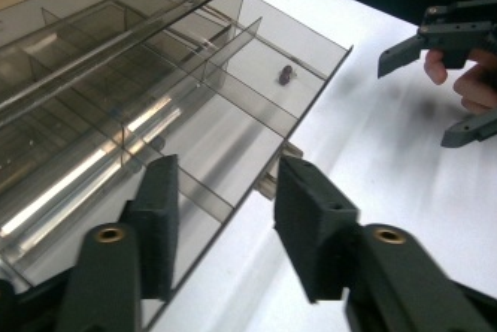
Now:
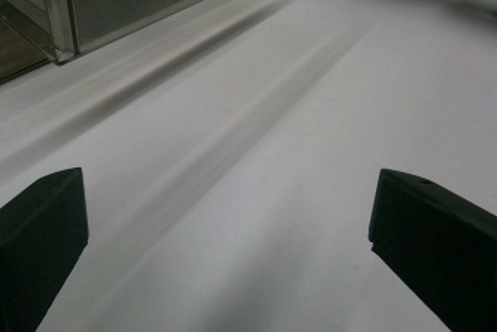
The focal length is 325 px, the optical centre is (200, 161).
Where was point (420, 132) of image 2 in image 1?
hidden
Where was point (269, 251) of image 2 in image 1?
out of view
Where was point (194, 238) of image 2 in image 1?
out of view
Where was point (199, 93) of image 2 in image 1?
[201, 248]
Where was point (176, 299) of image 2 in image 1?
out of view
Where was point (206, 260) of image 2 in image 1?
out of view
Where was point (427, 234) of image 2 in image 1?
on the gripper
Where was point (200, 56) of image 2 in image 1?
[198, 197]
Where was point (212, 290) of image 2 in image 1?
out of view
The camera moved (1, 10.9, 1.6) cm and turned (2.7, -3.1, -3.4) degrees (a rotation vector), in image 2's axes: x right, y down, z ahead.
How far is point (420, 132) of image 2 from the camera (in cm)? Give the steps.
In image 1: hidden, so can't triangulate
Estimated depth ≈ 20.4 cm
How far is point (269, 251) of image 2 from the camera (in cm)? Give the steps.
In image 1: out of view, so can't triangulate
Estimated depth ≈ 14.0 cm
